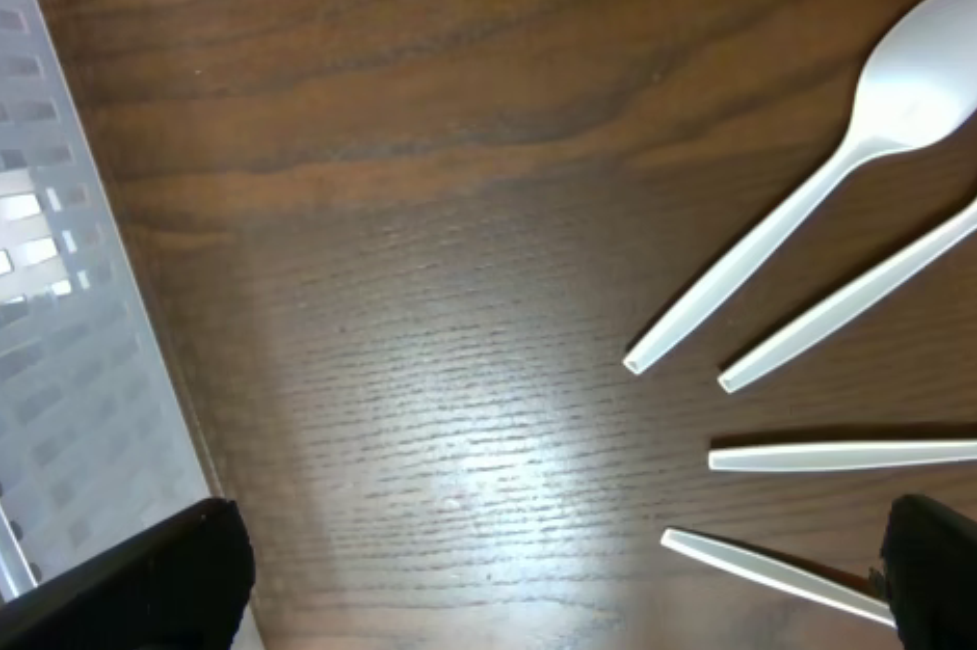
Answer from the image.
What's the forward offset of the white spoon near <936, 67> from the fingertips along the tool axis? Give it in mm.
Roughly 143 mm.
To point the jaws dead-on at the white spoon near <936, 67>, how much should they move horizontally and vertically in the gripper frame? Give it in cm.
Move 11.5 cm to the right and 5.2 cm up.
